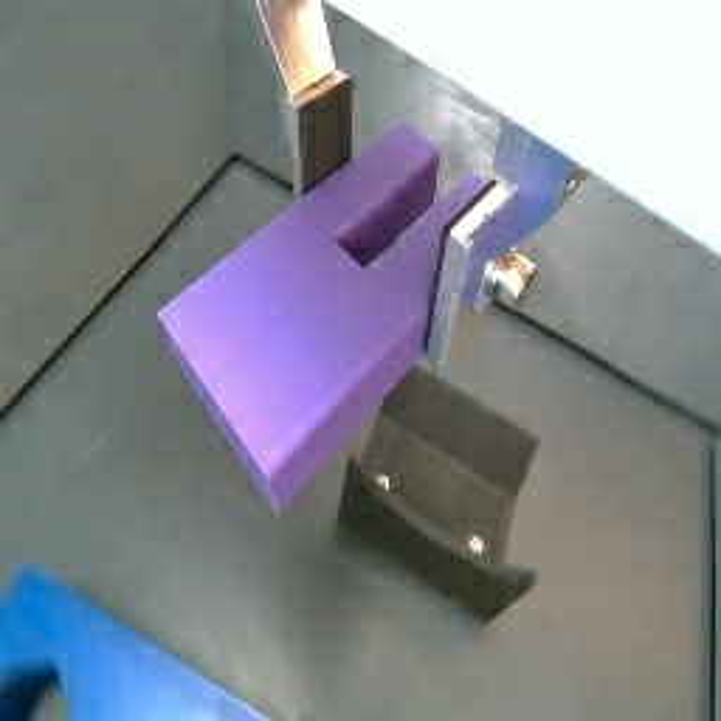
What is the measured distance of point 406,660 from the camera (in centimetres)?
29.2

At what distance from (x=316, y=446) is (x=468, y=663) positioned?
0.239m

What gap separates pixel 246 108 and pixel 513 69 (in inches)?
18.62

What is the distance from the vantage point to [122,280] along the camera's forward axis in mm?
404

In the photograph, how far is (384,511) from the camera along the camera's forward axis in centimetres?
28.2

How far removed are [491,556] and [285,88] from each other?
279 mm

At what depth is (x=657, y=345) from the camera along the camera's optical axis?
408 mm

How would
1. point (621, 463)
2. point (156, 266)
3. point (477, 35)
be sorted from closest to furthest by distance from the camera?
point (477, 35) < point (621, 463) < point (156, 266)

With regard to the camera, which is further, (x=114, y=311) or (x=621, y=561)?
(x=114, y=311)

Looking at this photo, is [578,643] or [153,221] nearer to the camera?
[578,643]

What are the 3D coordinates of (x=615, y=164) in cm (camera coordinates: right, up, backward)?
(3.9, 2.2, -6.4)

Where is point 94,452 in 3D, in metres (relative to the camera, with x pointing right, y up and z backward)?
(-0.194, -0.050, -0.330)

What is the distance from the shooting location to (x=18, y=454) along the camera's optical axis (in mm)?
322

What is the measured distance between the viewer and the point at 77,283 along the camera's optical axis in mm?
369

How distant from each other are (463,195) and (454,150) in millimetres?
313

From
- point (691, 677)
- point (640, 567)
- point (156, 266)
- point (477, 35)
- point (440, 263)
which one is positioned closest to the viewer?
point (477, 35)

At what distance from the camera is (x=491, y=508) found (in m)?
0.339

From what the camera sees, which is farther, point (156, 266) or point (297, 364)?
point (156, 266)

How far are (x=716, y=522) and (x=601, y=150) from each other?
1.348 feet

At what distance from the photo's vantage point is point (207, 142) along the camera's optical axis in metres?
0.464

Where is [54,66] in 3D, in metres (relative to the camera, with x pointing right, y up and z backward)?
(-0.243, 0.183, -0.358)

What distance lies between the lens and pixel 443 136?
0.438 metres

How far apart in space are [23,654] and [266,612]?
0.433 ft
